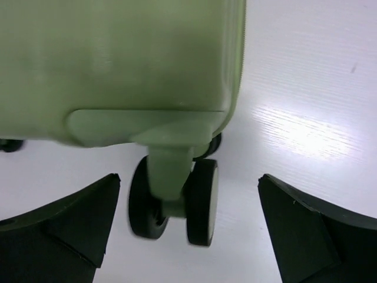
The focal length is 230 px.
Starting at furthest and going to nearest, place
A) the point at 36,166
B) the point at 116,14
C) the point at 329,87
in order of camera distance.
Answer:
the point at 36,166, the point at 329,87, the point at 116,14

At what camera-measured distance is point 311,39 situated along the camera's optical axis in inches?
11.74

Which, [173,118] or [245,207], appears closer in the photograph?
[173,118]

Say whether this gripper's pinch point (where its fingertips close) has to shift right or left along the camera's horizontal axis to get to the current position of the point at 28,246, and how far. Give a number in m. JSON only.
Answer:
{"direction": "left", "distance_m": 0.044}

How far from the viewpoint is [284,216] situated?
108 millimetres

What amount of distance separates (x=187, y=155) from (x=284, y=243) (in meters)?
0.07

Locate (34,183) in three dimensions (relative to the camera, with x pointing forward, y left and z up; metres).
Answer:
(0.403, 0.278, -0.069)

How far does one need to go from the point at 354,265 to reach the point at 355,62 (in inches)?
12.33

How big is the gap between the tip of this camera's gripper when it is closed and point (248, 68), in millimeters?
224

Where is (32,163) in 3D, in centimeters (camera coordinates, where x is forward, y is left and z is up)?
(39.8, 27.8, -3.3)

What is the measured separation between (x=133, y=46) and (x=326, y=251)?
11.1 cm

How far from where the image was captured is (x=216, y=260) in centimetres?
35.6

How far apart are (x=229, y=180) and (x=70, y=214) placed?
0.888ft

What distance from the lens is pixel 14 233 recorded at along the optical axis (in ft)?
0.20

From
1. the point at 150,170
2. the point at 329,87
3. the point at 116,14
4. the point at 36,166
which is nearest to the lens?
the point at 116,14

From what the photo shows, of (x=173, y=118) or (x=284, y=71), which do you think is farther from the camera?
(x=284, y=71)

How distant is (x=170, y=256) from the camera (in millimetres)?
370

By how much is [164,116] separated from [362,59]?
303mm

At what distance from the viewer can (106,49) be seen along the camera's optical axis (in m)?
0.11

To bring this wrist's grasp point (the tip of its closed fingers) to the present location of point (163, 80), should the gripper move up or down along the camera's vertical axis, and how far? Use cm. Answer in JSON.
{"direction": "up", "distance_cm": 5.2}

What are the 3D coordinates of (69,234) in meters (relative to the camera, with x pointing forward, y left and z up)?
(0.087, 0.047, -0.034)

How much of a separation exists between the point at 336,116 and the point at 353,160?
0.206 feet

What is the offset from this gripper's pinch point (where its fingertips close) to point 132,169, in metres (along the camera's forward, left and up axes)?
(0.215, 0.092, -0.018)

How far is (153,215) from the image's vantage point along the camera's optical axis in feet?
0.46

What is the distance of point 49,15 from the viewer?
10.3 cm

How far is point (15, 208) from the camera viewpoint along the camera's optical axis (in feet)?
1.37
